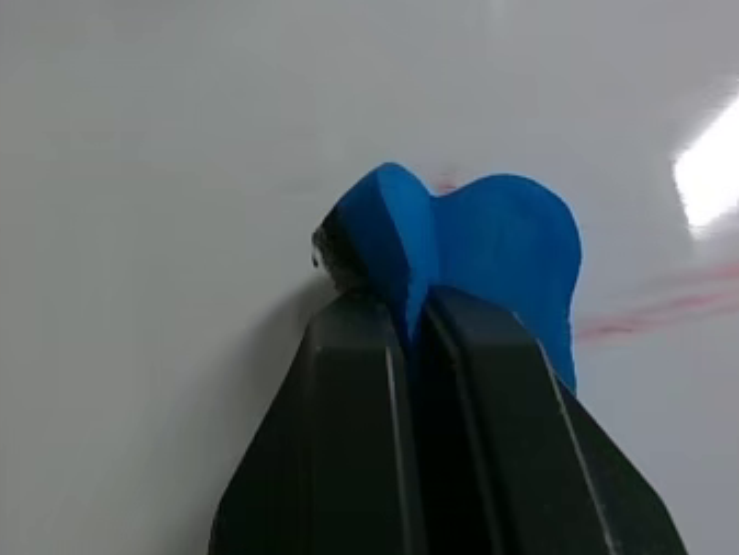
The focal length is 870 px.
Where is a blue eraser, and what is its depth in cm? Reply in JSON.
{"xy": [498, 240], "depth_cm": 10.3}
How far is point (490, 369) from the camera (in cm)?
7.2
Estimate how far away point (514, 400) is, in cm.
6.9
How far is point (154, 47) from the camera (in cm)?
13.0
